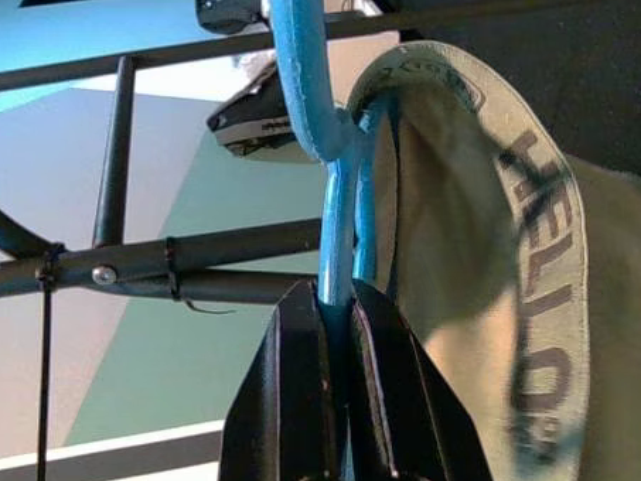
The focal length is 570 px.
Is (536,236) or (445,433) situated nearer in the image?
(445,433)

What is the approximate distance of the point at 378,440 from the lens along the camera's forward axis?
7.2 cm

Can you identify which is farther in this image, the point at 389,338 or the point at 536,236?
the point at 536,236

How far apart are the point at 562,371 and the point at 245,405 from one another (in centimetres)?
7.4

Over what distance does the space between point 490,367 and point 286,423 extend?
0.247 ft

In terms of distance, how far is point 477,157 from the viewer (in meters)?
0.139

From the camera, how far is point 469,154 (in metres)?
0.140

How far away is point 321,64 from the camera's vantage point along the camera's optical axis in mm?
72

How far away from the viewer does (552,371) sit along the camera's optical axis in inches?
4.77

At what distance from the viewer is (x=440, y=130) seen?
5.47 inches

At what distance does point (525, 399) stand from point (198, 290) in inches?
8.83

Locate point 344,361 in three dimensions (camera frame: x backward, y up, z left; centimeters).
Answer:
(-8.9, -1.9, -0.4)

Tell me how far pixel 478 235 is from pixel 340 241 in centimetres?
6.1

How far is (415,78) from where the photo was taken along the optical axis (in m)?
0.136

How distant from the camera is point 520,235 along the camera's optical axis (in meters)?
0.134

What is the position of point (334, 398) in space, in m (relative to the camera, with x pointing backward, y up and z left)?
(-0.086, -0.023, -0.002)

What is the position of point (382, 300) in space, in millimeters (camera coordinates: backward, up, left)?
(-94, -10, -10)

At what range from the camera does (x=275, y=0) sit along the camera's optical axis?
6.8 cm

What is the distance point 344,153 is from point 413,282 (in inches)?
2.52

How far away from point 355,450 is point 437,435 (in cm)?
1.2
